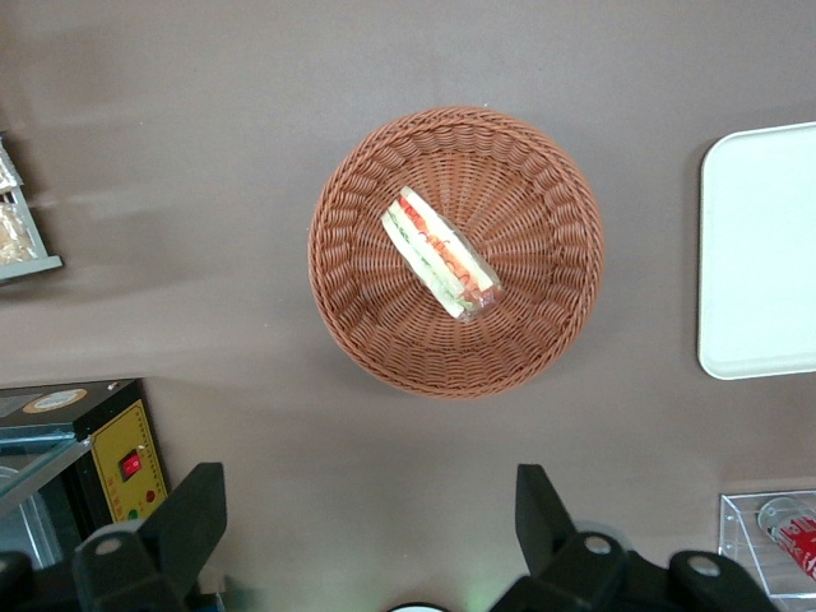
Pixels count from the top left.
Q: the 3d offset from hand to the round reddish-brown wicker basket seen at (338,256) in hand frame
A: 6 cm left, 5 cm up and 37 cm forward, relative to the hand.
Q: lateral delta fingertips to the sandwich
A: Something like 4 cm right.
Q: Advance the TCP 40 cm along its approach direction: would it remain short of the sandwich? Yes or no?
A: No.
